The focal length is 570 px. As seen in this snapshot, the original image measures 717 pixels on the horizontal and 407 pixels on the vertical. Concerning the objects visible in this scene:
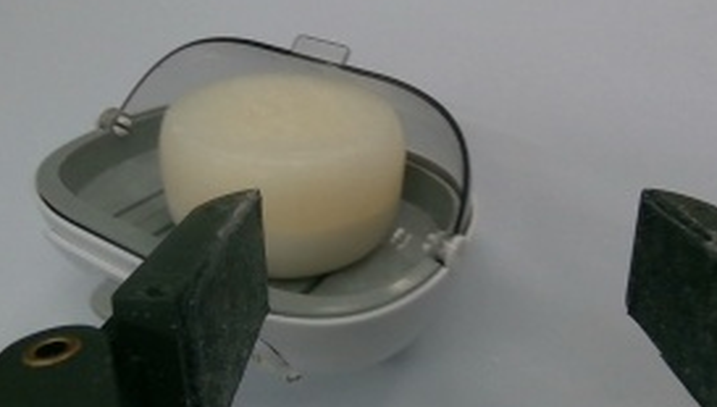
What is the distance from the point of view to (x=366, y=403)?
172mm

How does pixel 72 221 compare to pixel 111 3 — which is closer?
pixel 72 221

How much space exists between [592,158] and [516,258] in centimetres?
5.1

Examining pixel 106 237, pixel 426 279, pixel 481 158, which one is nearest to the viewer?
pixel 426 279

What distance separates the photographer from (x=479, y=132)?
22.3 centimetres

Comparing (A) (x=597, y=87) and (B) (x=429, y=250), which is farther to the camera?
(A) (x=597, y=87)

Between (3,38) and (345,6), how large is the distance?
0.205m

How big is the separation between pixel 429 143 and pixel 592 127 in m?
0.088

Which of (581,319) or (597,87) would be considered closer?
(581,319)

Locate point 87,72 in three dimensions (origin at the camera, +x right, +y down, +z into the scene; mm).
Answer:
(-139, -68, 305)

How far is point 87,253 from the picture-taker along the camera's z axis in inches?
6.52

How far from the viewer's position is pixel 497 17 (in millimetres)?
261

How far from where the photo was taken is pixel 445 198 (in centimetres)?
15.2

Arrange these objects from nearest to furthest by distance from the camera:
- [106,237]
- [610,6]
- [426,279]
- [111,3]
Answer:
[426,279] < [106,237] < [610,6] < [111,3]

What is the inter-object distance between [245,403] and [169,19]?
222 mm

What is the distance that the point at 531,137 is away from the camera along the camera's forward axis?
21.6cm

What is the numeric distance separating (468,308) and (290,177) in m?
0.078

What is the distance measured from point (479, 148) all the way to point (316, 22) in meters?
0.119

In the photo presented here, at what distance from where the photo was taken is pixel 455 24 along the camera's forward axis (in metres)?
0.264

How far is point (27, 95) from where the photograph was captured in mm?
304

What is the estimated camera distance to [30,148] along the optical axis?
279 millimetres

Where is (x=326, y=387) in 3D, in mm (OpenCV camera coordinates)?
(-9, 57, 177)

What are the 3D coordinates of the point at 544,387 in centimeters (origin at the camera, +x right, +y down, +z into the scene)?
(5.4, 5.4, 16.2)
